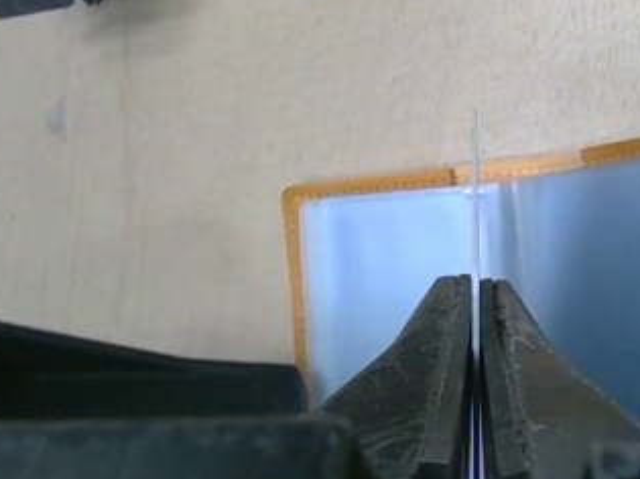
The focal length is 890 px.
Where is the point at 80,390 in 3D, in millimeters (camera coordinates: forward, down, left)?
(221, 34, 54)

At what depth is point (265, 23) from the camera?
26.0 centimetres

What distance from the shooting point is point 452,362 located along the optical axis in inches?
4.06

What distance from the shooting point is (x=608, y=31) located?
0.576 feet

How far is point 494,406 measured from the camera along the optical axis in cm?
9.3

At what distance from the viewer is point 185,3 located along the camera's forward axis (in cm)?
29.0

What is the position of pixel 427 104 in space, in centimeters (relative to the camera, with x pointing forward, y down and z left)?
(21.5, -3.3, -2.7)

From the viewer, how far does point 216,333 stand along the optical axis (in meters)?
0.283

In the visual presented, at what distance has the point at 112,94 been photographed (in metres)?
0.324

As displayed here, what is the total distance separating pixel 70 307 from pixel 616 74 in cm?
23.9

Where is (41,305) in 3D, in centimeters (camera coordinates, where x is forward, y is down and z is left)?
(36.7, 2.4, 10.4)

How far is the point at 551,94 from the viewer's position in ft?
0.614

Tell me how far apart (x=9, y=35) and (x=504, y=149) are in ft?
0.846

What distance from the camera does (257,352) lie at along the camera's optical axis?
26.8 centimetres

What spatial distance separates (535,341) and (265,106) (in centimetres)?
16.5
